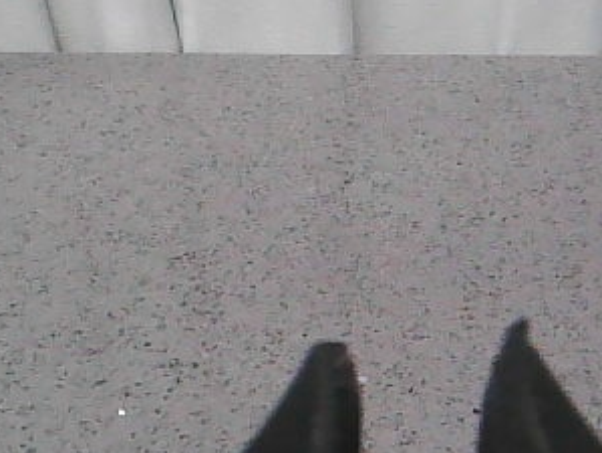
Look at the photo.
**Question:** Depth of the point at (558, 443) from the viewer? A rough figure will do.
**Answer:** about 0.09 metres

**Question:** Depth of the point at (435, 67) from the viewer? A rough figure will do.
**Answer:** about 0.59 metres

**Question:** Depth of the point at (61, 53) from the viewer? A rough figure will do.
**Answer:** about 0.61 metres

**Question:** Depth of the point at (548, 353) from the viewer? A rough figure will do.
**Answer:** about 0.42 metres

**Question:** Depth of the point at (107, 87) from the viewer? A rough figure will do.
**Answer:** about 0.58 metres

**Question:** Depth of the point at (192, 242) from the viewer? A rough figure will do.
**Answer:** about 0.48 metres

